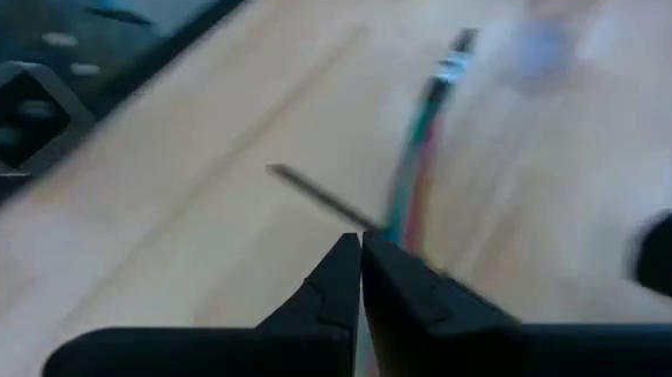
The camera sees the point at 357,30 at a depth of 22.7 cm.
Along the optical axis, the point at 527,60 is offset behind the point at 504,291 by 5.6 cm.
From the viewpoint of this photo, the point at 643,294 is 16.6 cm away.
The distance from the point at 367,27 to the point at 527,60 is 9.7 cm.
Of the point at 58,251 and the point at 367,27, the shallower in depth is the point at 58,251.
By my estimate, the point at 379,73 is 21.5 cm from the camera.
